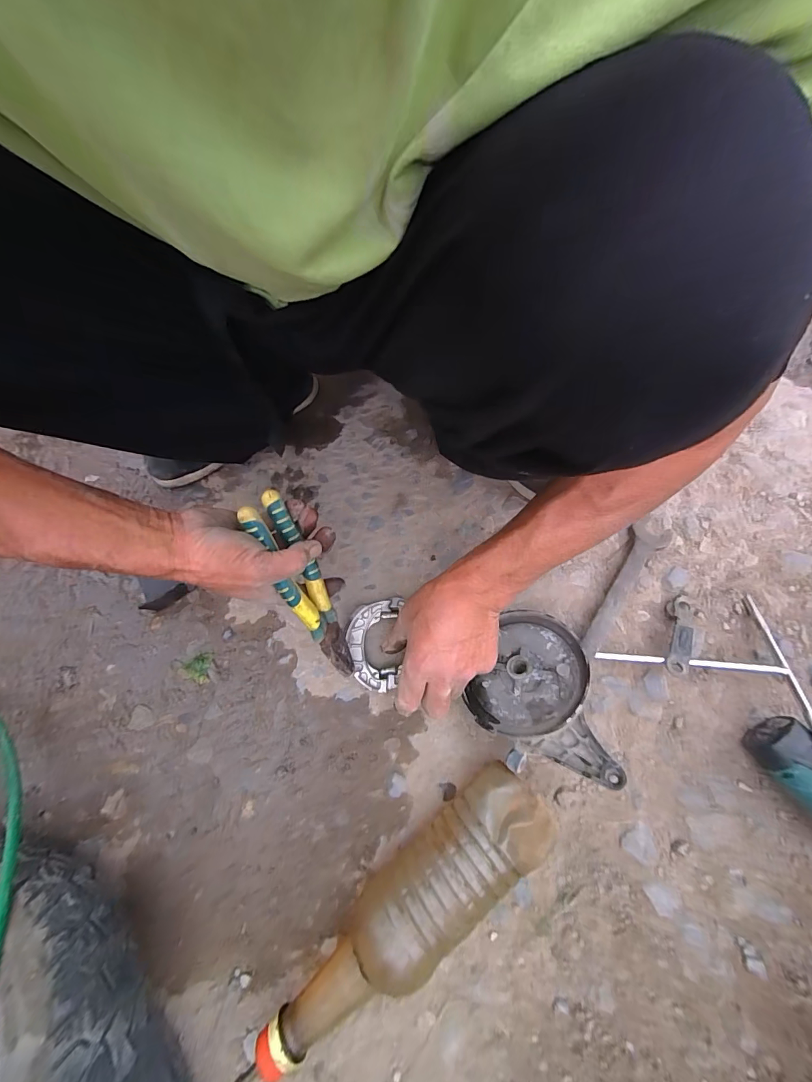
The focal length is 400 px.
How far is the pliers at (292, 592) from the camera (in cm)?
36.2
